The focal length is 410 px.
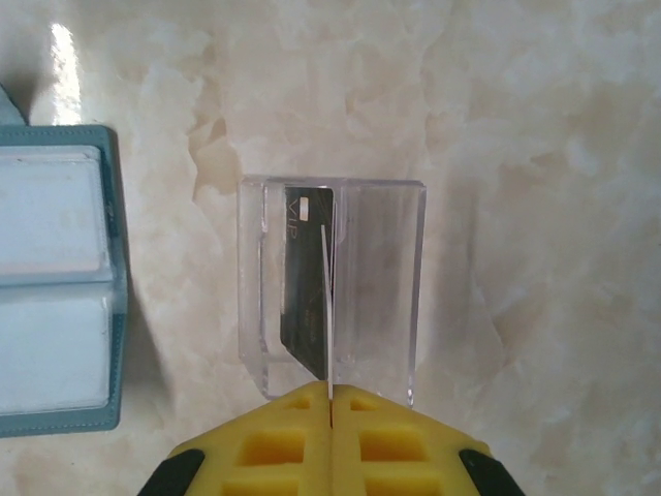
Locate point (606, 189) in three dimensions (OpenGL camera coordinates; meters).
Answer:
(0.160, 0.036, -0.233)

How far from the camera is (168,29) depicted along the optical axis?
204 millimetres

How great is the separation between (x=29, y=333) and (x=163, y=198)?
0.315ft

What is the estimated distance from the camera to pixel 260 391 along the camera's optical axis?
238mm

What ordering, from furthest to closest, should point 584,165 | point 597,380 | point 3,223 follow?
point 597,380
point 584,165
point 3,223

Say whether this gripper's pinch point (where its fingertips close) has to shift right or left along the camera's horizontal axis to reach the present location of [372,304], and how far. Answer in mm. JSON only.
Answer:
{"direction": "right", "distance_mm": 23}

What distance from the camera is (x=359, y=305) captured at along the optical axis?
0.230 m

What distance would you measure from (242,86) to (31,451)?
240 mm

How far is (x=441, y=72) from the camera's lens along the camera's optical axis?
0.217m

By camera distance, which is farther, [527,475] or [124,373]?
[527,475]

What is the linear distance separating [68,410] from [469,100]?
26.6cm

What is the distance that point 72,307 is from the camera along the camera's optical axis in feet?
0.677

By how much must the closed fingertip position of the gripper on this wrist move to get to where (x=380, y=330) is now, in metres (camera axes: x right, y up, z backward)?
(0.028, -0.010, -0.142)

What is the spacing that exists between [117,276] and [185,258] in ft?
0.121

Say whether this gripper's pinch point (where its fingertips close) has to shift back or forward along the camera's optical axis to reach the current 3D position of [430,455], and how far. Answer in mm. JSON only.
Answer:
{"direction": "back", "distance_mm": 30}

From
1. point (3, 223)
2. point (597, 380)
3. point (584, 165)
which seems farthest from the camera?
point (597, 380)

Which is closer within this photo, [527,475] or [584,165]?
[584,165]

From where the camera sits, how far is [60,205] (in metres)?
0.204

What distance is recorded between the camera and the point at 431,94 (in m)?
0.218

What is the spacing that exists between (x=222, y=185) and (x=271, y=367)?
107 millimetres

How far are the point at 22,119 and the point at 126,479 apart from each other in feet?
0.688

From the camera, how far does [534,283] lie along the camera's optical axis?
0.784ft

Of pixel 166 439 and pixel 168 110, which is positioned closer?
pixel 168 110

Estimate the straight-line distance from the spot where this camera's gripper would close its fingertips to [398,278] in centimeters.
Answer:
14.4

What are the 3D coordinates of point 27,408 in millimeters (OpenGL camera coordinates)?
(-155, -80, -206)

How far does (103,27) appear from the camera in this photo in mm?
202

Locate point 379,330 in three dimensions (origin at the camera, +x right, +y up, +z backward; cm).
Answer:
(2.8, -4.5, -23.5)
